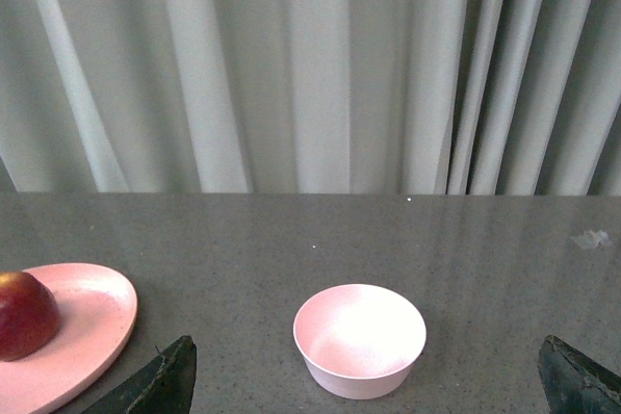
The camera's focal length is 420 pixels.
Q1. Should someone push the apple leftward, as the camera sees it, to bring it within the gripper's reach?
A1. no

Q2. With 12 o'clock as straight ahead, which is closer to the direction of the apple for a viewer at the camera looking where it looks: 9 o'clock or 3 o'clock?
A2. 9 o'clock

